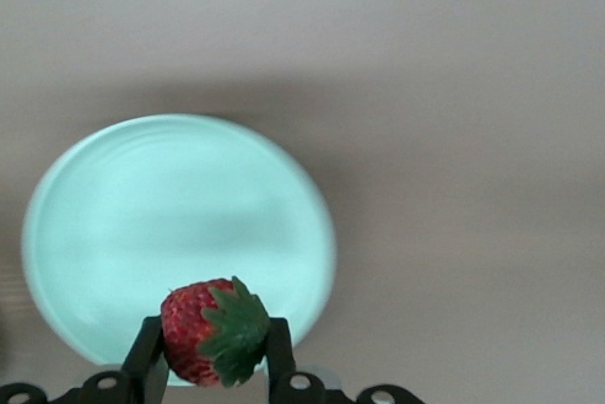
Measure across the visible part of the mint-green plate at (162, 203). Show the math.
True span ≈ 19.7 cm
Edge pixels: (24, 251), (329, 217)
Span in pixels = √((329 - 24)² + (251 - 217)²) = 307 px
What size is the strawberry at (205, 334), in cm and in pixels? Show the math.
True span ≈ 3.2 cm
Edge pixels: (164, 338), (268, 328)
Span in pixels = √((268 - 164)² + (338 - 328)²) = 104 px
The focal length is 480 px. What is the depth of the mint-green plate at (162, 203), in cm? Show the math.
Depth = focal length · true span / span in pixels = 480 · 19.7 / 307 = 30.8 cm
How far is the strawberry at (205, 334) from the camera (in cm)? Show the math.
Depth = focal length · true span / span in pixels = 480 · 3.2 / 104 = 14.8 cm
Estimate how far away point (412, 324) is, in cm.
35.6
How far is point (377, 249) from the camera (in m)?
0.337
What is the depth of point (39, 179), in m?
0.320
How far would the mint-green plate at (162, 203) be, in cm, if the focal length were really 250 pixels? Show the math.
Depth = focal length · true span / span in pixels = 250 · 19.7 / 307 = 16.0 cm
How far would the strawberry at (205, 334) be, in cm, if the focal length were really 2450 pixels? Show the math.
Depth = focal length · true span / span in pixels = 2450 · 3.2 / 104 = 75.4 cm
